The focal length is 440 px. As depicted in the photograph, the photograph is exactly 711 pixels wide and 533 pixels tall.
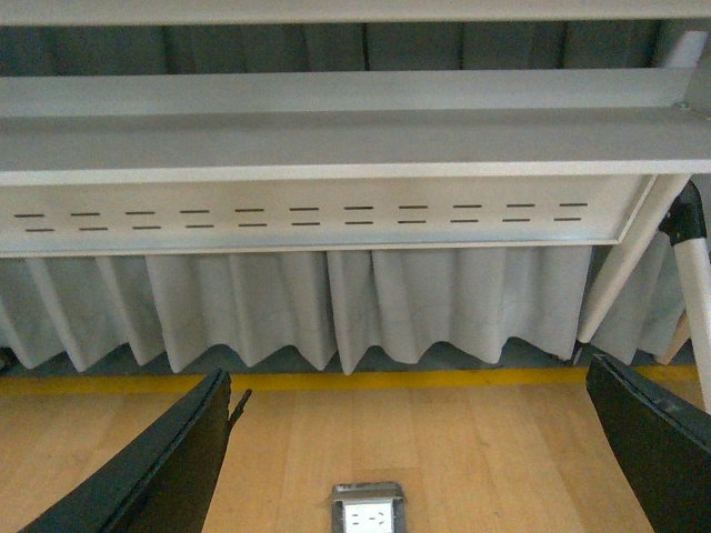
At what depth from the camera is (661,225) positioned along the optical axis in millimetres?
719

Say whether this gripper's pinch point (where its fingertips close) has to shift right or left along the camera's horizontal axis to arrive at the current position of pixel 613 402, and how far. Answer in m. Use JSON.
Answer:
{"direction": "right", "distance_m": 0.045}

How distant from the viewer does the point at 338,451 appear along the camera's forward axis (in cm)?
78.2

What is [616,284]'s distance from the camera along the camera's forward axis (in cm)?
82.3

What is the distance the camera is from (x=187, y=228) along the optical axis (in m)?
0.771

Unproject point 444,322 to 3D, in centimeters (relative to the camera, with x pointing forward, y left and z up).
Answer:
(88.9, -17.8, -10.2)

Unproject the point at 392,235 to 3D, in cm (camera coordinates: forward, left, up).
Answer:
(80.0, -6.6, 6.5)

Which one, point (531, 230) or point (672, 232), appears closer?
point (672, 232)

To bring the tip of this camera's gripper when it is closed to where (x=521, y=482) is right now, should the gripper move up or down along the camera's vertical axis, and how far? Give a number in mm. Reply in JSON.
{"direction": "down", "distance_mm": 328}

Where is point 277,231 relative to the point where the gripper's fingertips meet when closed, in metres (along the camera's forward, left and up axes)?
(0.683, 0.147, 0.094)

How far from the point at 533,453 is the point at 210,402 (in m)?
0.822

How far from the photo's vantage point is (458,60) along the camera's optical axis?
0.690m

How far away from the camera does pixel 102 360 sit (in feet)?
3.255

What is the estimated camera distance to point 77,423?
2.775ft

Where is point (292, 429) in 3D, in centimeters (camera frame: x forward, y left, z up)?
(81.6, 11.7, -29.1)

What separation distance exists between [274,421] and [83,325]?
442 millimetres

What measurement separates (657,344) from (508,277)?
0.325 meters

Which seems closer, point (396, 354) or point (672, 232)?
point (672, 232)

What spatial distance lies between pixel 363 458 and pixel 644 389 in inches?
29.66

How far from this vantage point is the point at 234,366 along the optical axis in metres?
0.956

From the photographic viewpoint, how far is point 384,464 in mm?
758

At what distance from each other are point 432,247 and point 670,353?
52.5 centimetres

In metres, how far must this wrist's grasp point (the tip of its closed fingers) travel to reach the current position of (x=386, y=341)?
0.819

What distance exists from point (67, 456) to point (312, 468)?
44.3cm
